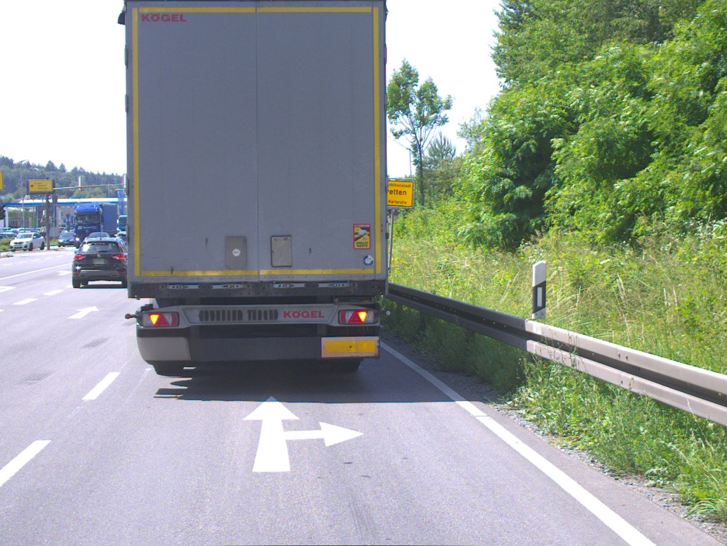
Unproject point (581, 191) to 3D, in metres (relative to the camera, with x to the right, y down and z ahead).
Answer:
(5.00, -1.85, 35.79)

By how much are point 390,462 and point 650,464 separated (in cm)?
179

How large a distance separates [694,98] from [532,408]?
10.6 meters

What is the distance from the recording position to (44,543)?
7911 millimetres

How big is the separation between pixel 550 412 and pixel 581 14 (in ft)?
115

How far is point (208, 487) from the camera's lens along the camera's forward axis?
32.1 feet

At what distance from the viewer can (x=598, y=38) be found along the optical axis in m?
44.9

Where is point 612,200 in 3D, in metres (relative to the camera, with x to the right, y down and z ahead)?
(5.36, -1.54, 33.62)

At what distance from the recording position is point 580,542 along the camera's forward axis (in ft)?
26.1

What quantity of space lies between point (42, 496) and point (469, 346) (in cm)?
999

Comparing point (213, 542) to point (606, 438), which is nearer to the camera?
point (213, 542)

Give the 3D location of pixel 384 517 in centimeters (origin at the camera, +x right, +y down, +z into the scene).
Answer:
(12, 135, 864)

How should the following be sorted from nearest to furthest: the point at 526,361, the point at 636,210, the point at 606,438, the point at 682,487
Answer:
the point at 682,487, the point at 606,438, the point at 526,361, the point at 636,210

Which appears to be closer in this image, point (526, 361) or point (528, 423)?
point (528, 423)

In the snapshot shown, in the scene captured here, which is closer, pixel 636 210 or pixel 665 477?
pixel 665 477

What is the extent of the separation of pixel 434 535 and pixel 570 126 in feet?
97.0

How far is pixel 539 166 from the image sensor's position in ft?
122

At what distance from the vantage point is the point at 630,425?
10.4m

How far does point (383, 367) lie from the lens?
61.2 ft

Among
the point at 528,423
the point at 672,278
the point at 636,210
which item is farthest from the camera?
the point at 636,210

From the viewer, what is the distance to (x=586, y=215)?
108ft

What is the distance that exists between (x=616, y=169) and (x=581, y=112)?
7934 mm

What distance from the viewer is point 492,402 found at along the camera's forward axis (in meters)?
14.8
